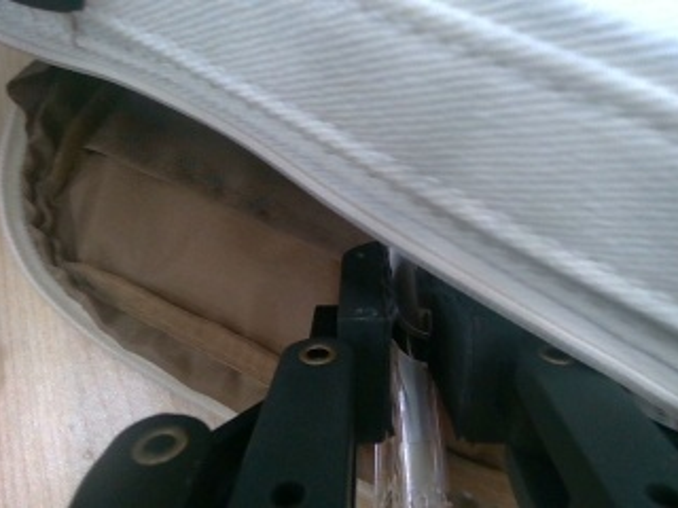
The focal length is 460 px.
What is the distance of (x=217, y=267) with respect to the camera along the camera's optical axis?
0.106 m

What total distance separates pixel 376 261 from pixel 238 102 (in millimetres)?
41

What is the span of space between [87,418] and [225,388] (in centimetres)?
5.0

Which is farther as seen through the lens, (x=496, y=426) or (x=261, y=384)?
(x=261, y=384)

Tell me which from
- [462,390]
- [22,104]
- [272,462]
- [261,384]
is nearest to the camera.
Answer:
[272,462]

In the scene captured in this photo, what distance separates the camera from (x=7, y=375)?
0.133 metres

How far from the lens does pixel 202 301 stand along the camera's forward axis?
0.346ft

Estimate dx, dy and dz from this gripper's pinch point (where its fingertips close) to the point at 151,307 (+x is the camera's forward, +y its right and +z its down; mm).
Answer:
(1, -60, 4)

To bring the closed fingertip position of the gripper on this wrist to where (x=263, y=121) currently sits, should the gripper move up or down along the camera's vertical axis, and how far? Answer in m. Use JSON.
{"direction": "up", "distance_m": 0.029}

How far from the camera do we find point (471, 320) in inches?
2.76

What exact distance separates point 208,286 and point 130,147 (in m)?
0.059

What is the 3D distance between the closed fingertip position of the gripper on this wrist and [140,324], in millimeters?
66

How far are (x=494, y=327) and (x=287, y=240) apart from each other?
5.3cm

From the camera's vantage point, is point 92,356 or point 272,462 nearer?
point 272,462

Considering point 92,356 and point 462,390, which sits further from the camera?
point 92,356

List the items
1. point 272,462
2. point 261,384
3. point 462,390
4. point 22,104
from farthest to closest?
1. point 22,104
2. point 261,384
3. point 462,390
4. point 272,462

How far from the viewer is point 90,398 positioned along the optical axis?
5.01 inches

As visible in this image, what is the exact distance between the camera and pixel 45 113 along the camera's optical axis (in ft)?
0.430

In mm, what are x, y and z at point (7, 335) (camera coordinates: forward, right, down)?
(137, -95, 24)

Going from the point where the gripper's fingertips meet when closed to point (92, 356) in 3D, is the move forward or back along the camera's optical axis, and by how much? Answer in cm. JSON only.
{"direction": "forward", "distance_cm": 2.0}

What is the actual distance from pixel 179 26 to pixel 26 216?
8.3 cm

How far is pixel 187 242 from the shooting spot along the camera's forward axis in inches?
4.41

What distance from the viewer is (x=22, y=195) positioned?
0.124m

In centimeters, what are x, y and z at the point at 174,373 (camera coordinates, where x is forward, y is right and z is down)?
(11.3, -3.9, 2.9)

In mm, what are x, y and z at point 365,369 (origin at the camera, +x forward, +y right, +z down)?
(75, 4, 19)

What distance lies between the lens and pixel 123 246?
4.75 inches

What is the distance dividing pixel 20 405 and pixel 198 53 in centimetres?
11.5
